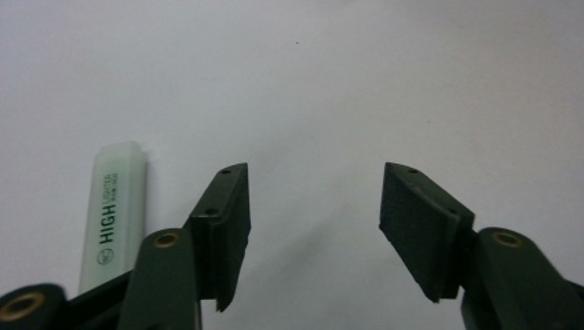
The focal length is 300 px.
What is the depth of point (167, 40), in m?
0.238
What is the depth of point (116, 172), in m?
0.162
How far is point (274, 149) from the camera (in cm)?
17.9
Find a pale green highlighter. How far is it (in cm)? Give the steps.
Position in the image: (113, 212)
Edges: (87, 214), (144, 221)
Apparent span = √((144 − 87)² + (221 − 214)²) = 57 px
Actual span ≈ 2.8 cm
Distance from the camera = focal length × actual span / apparent span = 300 × 2.8 / 57 = 14.7 cm
